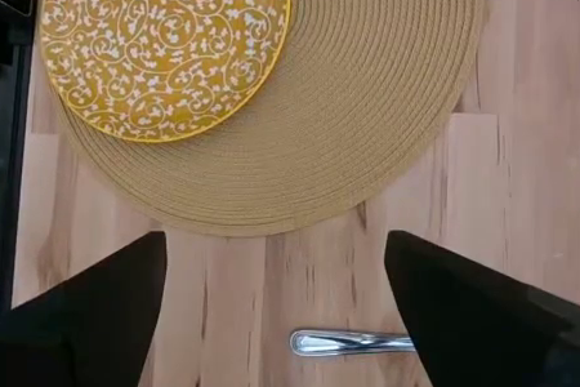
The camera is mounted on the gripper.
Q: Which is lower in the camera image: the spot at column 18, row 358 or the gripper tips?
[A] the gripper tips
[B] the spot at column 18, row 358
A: B
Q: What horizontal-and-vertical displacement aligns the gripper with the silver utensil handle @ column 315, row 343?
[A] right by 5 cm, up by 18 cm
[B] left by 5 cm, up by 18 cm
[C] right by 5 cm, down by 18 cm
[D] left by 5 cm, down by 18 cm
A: C
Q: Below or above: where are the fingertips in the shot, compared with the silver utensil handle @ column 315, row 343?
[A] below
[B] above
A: B
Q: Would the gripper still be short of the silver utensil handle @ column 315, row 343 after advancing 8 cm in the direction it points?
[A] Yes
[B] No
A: A
